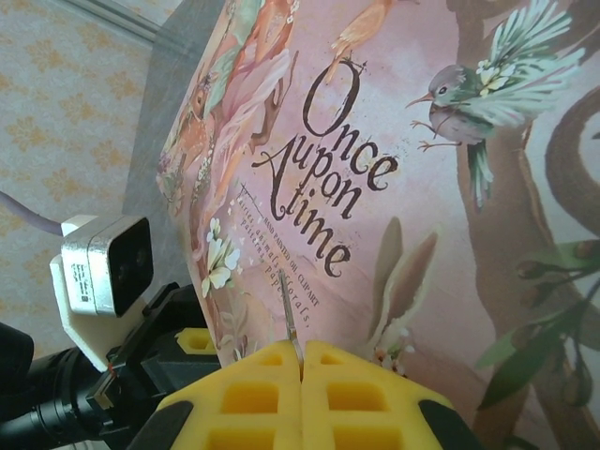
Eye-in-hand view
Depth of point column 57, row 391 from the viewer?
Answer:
0.198 m
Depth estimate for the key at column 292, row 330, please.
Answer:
0.115 m
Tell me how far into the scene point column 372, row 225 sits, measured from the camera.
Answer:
0.100 m
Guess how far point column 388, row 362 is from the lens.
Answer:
0.088 m
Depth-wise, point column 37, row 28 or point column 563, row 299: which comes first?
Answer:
point column 563, row 299
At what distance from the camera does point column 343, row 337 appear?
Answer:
0.100 m
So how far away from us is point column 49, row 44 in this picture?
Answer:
0.629 m
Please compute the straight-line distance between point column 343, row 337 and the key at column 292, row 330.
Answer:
0.021 m
